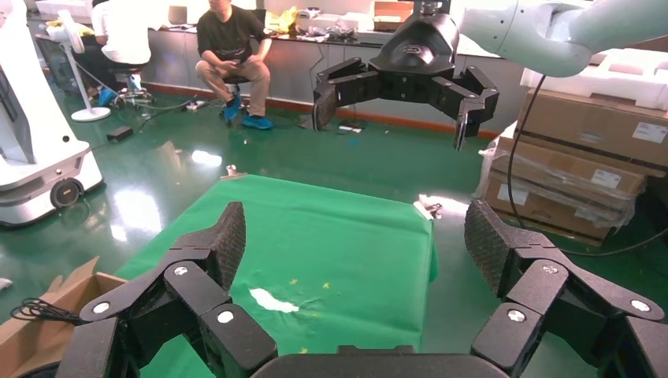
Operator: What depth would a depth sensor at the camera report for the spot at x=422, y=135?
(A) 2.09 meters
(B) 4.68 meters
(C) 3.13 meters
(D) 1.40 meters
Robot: C
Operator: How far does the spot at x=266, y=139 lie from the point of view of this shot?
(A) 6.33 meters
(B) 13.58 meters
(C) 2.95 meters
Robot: C
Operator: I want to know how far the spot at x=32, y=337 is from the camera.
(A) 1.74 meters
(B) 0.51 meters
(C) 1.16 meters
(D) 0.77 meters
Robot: B
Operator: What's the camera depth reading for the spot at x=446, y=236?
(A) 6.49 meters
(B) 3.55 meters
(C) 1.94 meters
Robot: C
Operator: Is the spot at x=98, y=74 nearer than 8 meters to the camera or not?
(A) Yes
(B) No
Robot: A
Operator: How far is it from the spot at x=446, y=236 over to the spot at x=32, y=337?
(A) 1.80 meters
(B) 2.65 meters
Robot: A
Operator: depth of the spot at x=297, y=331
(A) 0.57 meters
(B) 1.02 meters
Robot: A
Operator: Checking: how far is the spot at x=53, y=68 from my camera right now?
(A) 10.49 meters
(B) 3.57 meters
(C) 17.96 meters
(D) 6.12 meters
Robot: B
